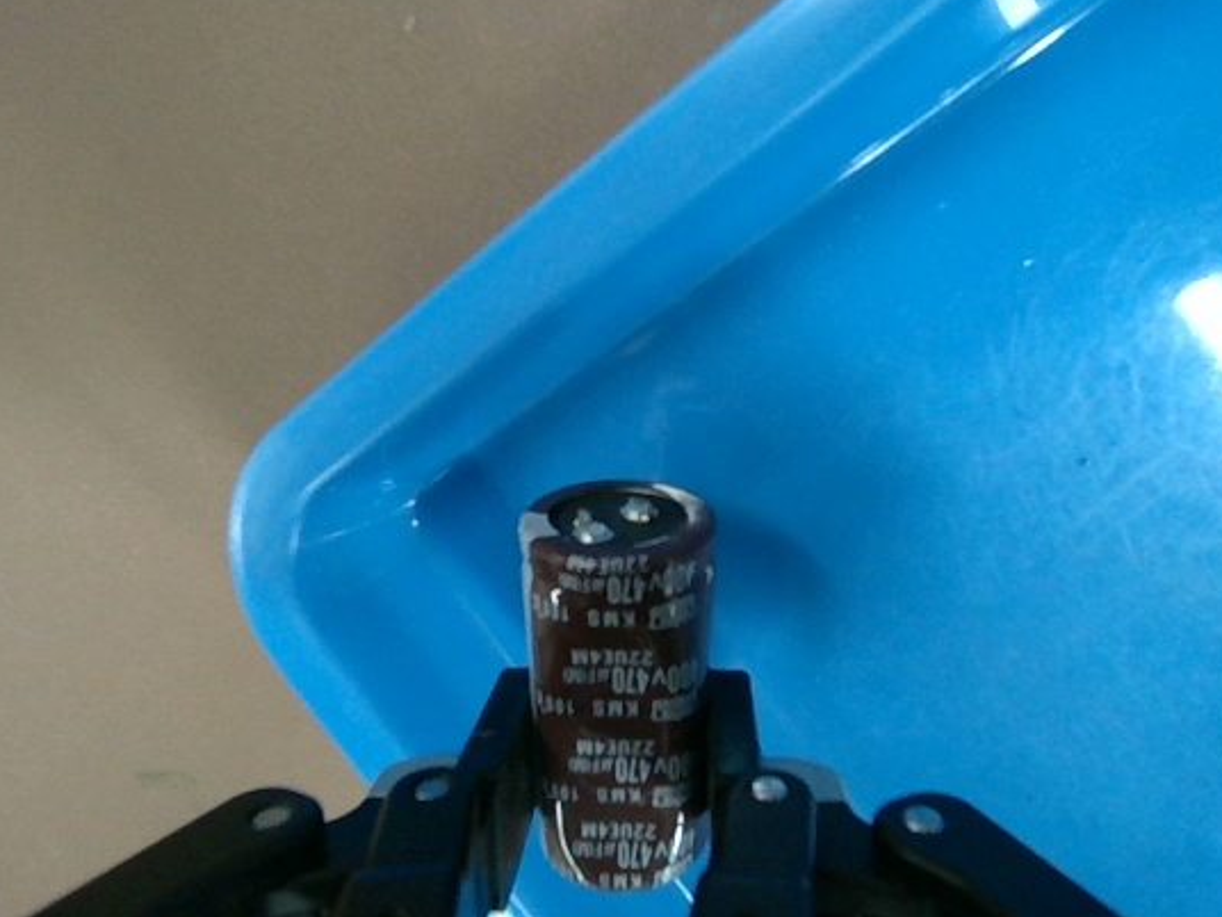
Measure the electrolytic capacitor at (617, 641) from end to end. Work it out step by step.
Real size: about 6.5 cm
Endpoints: (617, 482), (617, 890)
Size in pixels = 890 - 482 = 408 px
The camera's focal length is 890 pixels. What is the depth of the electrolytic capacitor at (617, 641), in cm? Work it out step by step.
Distance = focal length * real size / size in pixels = 890 * 6.5 / 408 = 14.2 cm
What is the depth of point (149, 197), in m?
0.186
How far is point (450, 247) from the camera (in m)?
0.170
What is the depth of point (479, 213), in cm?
16.7
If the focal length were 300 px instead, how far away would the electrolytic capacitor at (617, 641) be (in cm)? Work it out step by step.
Distance = focal length * real size / size in pixels = 300 * 6.5 / 408 = 4.8 cm
